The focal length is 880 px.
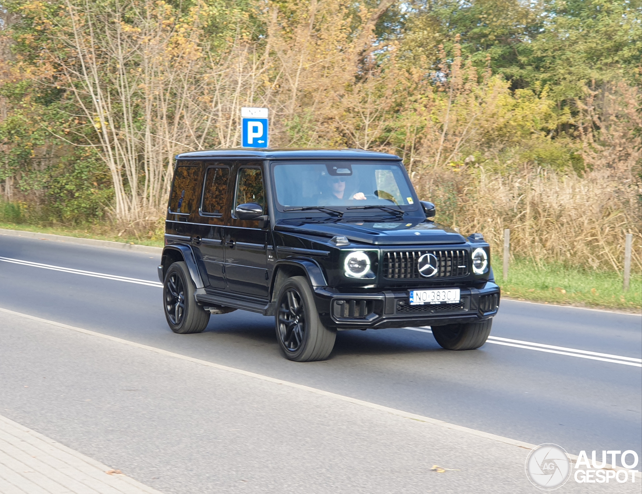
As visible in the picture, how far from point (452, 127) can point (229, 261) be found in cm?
1502

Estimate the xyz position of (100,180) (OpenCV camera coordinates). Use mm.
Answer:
(-7168, -2145, 28656)

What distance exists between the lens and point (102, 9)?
26031mm

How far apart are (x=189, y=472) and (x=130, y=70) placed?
73.3 feet

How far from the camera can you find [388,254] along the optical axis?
7852 millimetres

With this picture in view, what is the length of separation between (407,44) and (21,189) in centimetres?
1960

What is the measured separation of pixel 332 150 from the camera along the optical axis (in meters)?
9.34

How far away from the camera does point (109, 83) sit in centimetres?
2645

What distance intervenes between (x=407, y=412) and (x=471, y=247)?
7.91 feet

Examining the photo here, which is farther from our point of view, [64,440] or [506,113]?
[506,113]

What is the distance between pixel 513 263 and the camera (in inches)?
671

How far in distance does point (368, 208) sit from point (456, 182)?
10.5 metres

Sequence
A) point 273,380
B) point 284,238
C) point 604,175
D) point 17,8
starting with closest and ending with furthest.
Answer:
point 273,380 → point 284,238 → point 604,175 → point 17,8

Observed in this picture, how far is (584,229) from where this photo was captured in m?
16.8

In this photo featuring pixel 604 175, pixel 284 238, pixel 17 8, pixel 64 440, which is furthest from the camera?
pixel 17 8

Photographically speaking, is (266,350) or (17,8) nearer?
(266,350)

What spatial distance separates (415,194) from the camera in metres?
9.42

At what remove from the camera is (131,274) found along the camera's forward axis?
16609 millimetres

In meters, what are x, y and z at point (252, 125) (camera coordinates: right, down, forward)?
(-1.43, -2.54, 18.38)

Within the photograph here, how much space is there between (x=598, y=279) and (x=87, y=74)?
17390mm

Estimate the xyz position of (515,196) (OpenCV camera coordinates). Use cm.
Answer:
(396, -103, 1792)

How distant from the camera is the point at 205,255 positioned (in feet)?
32.0

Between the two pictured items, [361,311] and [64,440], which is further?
[361,311]
